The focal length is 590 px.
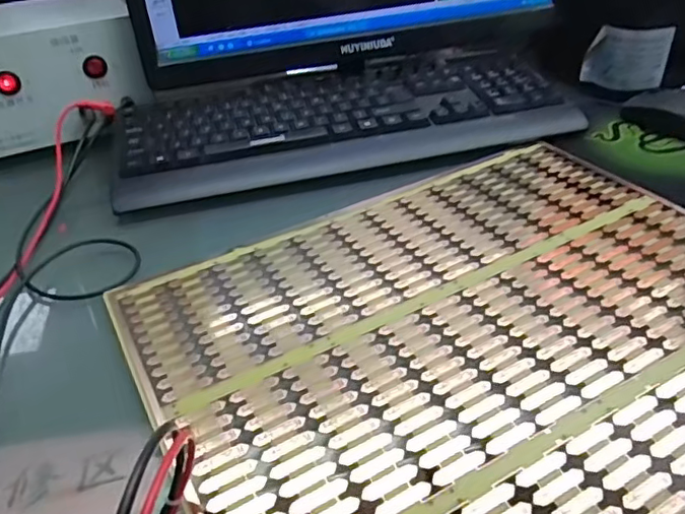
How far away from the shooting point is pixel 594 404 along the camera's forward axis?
31.5 cm

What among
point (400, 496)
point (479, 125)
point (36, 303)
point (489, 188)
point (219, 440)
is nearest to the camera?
point (400, 496)

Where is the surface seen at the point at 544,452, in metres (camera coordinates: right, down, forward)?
(0.099, 0.096, 0.292)

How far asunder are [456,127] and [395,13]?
0.13 meters

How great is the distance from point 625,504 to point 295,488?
15.2cm

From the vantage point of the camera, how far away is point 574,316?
369 mm

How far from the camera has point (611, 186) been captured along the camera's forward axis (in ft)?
1.60

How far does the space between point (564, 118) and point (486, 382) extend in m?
0.34

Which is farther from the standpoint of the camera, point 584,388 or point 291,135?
point 291,135

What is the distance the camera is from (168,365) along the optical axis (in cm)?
35.2

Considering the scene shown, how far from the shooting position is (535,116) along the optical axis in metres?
0.57

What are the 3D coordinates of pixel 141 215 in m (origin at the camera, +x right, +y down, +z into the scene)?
(-0.175, -0.036, 0.512)

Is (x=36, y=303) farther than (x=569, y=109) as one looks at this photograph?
No

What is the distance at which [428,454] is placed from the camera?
0.29 m

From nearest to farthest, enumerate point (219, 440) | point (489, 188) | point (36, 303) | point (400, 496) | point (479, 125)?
point (400, 496) < point (219, 440) < point (36, 303) < point (489, 188) < point (479, 125)

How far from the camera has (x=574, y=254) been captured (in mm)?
418

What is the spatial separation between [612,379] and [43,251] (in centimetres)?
41.1

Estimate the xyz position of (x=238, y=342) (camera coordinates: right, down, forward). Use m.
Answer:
(-0.064, 0.053, 0.364)

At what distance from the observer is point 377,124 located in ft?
1.81

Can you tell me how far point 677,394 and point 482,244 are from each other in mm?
162

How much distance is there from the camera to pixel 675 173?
514 millimetres

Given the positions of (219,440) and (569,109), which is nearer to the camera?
(219,440)

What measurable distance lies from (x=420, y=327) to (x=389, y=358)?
32 mm
